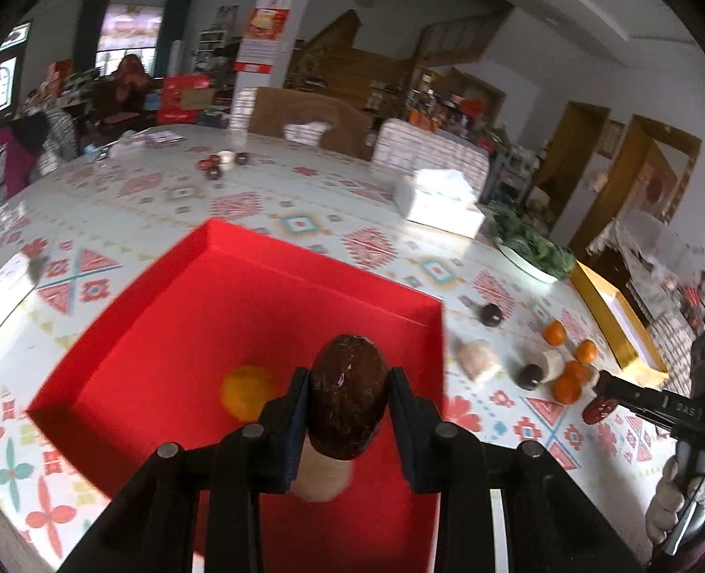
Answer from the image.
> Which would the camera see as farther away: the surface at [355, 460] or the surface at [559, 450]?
the surface at [559, 450]
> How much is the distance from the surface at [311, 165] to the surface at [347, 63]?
About 382.2 cm apart.
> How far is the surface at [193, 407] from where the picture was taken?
Maybe 14.6 cm.
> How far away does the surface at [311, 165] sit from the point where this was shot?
Roughly 54.9 cm.
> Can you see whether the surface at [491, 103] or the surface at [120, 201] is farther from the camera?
the surface at [491, 103]
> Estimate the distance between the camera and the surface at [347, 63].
Around 310.5 cm.
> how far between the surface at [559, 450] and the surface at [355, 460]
Estimated: 20.7 cm.
